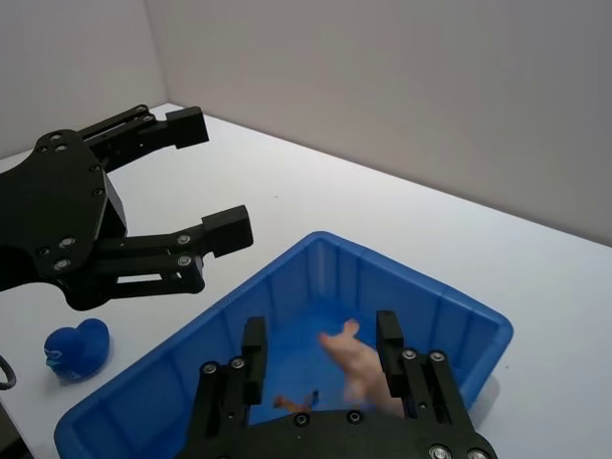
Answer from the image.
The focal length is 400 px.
1. Would the point at (317, 420) be more than 3 inches from the camera in this shot?
[1] Yes [2] No
[1] Yes
2. how far between the point at (317, 420) and the point at (478, 282)
[1] 13.1 inches [2] 6.7 inches
[1] 13.1 inches
3. depth from camera for the point at (546, 65)
[1] 15.2 inches [2] 23.3 inches
[1] 15.2 inches
4. Distance to the point at (427, 120) exceeds distance to the point at (478, 282) by how much?
[1] 4.1 inches [2] 6.5 inches
[1] 4.1 inches
